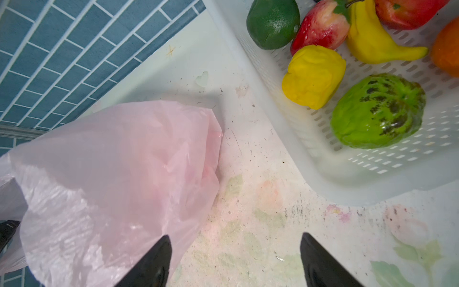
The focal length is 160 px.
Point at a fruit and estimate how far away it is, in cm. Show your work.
Pixel: (314, 75)
Opposite edges: (288, 65), (338, 86)
Size in pixels = √((338 - 288)² + (86 - 65)²) = 54 px
Physical size ≈ 6.2 cm
Distance = focal length × physical size / size in pixels = 160 × 6.2 / 54 = 18.4 cm
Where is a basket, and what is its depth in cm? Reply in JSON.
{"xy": [409, 161], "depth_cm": 12.6}
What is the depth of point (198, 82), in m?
0.352
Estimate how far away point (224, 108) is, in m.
0.313
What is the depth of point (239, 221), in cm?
27.3
